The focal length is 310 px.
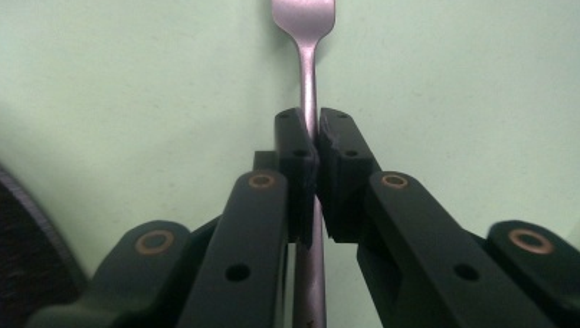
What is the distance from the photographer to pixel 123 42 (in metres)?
0.11

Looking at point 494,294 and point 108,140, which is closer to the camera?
point 494,294

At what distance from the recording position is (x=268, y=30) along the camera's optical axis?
0.12 meters

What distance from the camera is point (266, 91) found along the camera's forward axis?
0.12 metres

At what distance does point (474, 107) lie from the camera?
14.4 centimetres

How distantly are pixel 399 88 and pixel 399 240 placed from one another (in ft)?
0.30

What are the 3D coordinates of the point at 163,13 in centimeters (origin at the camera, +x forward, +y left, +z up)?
(11.6, 4.7, 5.6)

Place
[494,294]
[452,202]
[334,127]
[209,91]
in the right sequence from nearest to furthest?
1. [494,294]
2. [334,127]
3. [209,91]
4. [452,202]

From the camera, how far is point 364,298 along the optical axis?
130 mm

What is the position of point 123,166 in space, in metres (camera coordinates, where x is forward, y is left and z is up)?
(0.111, 0.060, -0.001)

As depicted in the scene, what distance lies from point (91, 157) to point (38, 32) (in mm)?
46

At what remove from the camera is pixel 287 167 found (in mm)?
83

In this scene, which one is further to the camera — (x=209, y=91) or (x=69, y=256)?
(x=209, y=91)

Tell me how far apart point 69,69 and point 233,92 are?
0.06 metres

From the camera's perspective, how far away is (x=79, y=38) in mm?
109

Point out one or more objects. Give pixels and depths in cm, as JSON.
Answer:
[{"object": "green tray", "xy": [130, 101], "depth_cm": 11.2}]

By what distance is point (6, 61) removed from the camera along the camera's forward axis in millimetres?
104

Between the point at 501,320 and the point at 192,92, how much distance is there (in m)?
0.11
